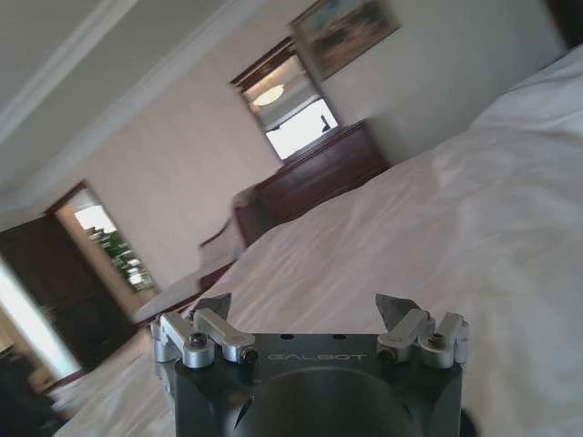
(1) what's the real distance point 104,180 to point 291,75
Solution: The distance is about 2.56 meters.
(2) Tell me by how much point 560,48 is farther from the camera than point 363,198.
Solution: It's 1.57 meters deeper.
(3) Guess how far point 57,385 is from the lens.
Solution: 4.23 meters.
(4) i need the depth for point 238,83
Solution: Its depth is about 3.44 meters.
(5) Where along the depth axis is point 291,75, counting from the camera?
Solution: Depth: 3.34 meters.
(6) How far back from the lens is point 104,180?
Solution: It's about 4.24 meters away.
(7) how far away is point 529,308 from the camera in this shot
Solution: 0.33 meters.
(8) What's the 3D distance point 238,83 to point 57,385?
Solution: Just about 4.08 meters.
